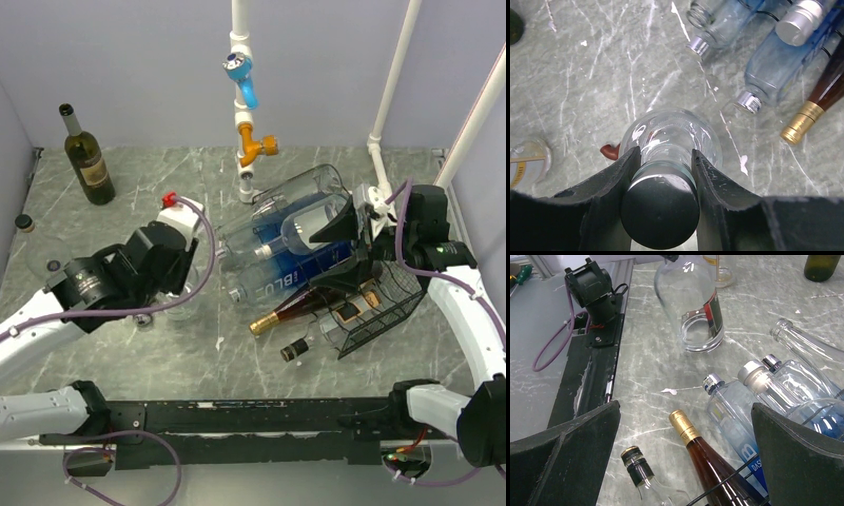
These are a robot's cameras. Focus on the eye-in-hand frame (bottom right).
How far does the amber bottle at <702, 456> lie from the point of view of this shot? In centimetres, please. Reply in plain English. The z-distance from the camera to the amber bottle at <702, 456> is 32.8 cm.
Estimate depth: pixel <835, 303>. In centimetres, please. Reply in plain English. In this image, the depth of pixel <835, 303> is roughly 51.6 cm.
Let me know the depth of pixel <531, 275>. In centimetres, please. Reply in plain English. The camera is separated from pixel <531, 275> by 81.3 cm.
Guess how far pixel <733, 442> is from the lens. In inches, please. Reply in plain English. The distance from the camera to pixel <733, 442> is 13.1 in.
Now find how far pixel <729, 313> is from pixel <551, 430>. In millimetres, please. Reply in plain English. The straight-line distance between pixel <551, 430> and pixel <729, 313> is 524 mm.
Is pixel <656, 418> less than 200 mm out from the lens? No
